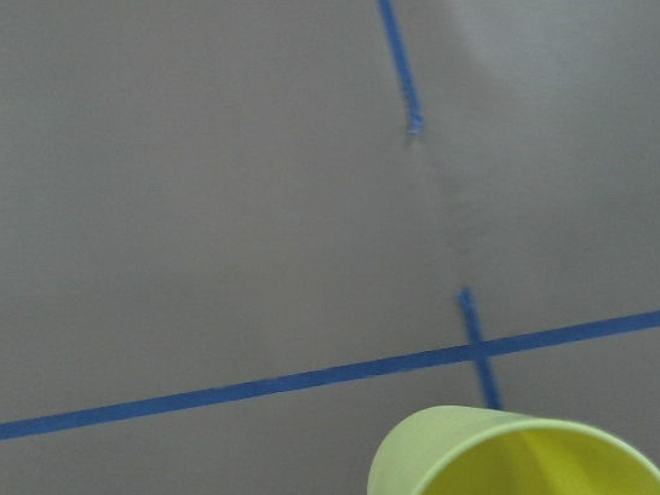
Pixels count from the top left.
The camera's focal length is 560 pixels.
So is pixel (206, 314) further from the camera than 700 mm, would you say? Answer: Nope.
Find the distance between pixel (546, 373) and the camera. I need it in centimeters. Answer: 35.1 cm.
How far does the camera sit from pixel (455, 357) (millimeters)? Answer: Somewhere near 354 mm.
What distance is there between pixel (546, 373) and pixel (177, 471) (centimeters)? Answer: It's about 23.2 cm.
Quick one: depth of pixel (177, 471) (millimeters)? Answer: Roughly 338 mm.
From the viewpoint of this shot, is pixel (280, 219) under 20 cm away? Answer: Nope.
